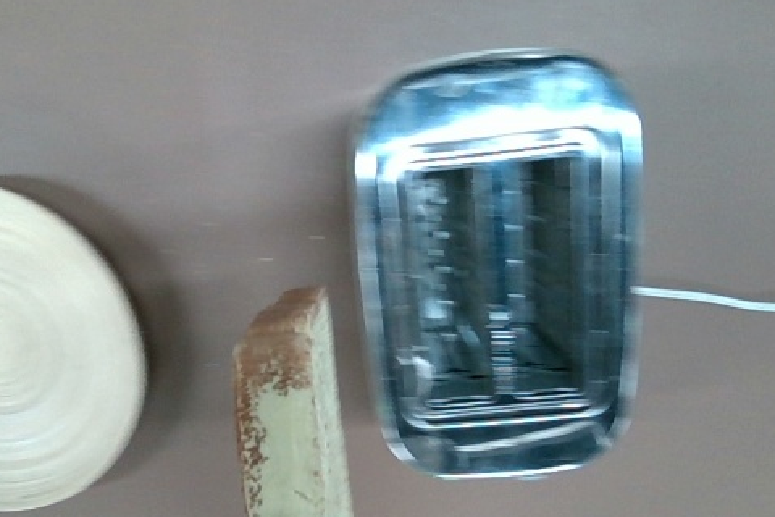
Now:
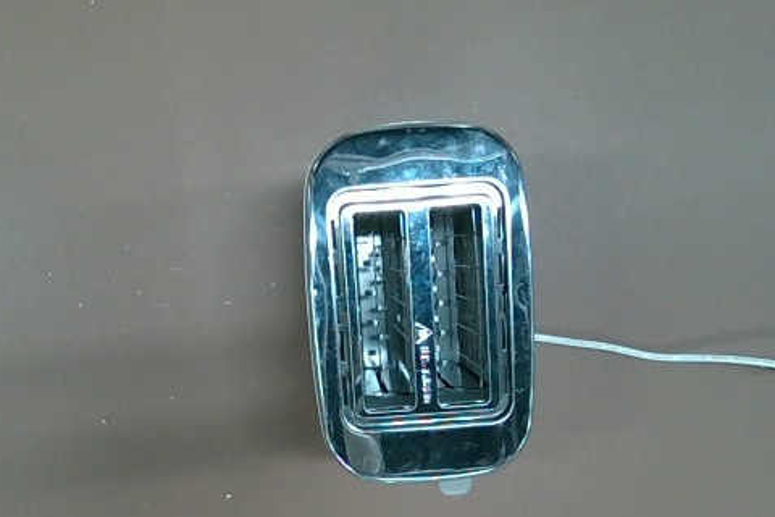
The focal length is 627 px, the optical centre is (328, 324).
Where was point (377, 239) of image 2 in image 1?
[440, 186]
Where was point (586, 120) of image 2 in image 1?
[697, 20]
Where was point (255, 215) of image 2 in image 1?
[293, 157]
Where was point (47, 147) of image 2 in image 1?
[51, 88]
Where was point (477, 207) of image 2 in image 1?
[566, 159]
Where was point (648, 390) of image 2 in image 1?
[749, 344]
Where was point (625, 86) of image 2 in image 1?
out of view
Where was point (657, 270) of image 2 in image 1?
[772, 205]
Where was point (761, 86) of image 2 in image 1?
out of view
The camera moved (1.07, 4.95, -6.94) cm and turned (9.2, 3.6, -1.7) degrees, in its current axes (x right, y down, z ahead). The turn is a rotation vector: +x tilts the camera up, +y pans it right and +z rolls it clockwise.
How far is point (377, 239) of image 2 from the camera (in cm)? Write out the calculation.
In image 1: (440, 186)
Lens distortion: small
With the camera's turn undone = (440, 186) rotated by (-9.2, -3.6, 1.7) degrees = (400, 292)
Disparity in y = 292 - 239 = 53 px
Pixels from centre = 292 - 324 = -32 px
Depth = (focal length × move down - pixels from centre × move ahead) / disparity = (627 × 4.95 - (-32) × (-6.94)) / 53 = (3103.65 - 222.08) / 53 = 2881.57 / 53 = 54.4 cm
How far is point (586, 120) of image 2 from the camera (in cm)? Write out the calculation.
In image 1: (697, 20)
Lens distortion: small
With the camera's turn undone = (697, 20) rotated by (-9.2, -3.6, 1.7) degrees = (633, 153)
Disparity in x = 633 - 586 = 47 px
Pixels from centre = 633 - 328 = 305 px
Depth = (focal length × move right - pixels from centre × move ahead) / disparity = (627 × 1.07 - 305 × (-6.94)) / 47 = (670.89 - (-2116.7)) / 47 = 2787.59 / 47 = 59.3 cm
